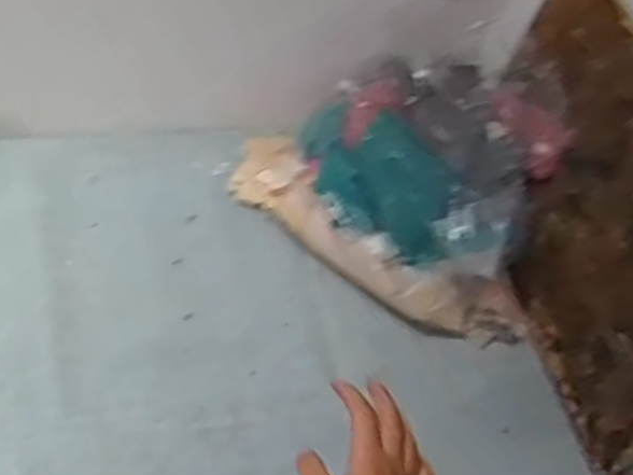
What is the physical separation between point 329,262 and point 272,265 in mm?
53

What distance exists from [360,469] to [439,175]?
27.3cm

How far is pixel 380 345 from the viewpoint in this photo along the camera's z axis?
757 millimetres

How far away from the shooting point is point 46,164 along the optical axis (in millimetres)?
849

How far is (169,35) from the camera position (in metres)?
0.849

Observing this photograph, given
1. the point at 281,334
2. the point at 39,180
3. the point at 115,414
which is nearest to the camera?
the point at 115,414

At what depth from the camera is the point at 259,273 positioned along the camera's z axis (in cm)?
79.5

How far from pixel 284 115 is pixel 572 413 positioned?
404 mm

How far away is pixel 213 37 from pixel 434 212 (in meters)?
0.298

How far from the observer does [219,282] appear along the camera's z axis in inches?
30.85

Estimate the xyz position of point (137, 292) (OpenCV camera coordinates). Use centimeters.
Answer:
(-16.8, 5.1, 76.9)

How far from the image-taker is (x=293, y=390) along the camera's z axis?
28.68 inches

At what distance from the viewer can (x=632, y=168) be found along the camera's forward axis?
2.326 ft

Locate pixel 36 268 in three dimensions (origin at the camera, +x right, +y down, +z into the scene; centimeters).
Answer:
(-26.6, 2.9, 76.2)

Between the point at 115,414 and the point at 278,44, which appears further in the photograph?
the point at 278,44

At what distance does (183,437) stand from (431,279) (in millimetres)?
258

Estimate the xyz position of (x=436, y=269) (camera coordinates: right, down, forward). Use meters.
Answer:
(0.099, 0.028, 0.765)

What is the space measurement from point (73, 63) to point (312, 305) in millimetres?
343

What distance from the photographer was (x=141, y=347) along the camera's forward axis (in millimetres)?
730

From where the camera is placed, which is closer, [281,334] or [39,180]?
[281,334]

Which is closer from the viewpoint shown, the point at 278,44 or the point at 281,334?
the point at 281,334

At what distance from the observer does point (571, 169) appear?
774mm

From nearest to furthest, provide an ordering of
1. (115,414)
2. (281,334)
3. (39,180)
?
(115,414) → (281,334) → (39,180)
